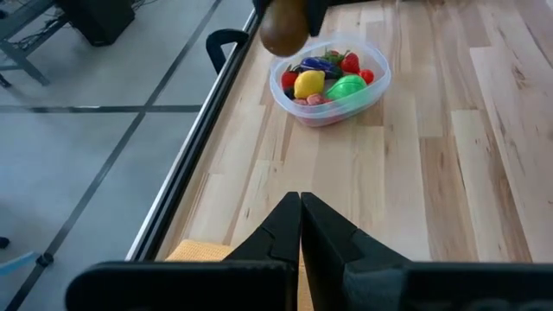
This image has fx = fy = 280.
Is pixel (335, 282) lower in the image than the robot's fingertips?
yes

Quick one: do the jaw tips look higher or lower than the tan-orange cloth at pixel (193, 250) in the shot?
higher

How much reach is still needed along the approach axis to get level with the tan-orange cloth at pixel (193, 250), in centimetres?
18.1

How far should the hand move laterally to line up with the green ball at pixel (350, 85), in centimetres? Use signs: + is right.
+9.2

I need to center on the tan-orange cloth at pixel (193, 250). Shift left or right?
left

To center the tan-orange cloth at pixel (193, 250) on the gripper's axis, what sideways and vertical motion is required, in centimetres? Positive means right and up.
-11.4, -16.4

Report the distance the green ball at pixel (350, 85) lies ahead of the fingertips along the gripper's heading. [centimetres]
31.8

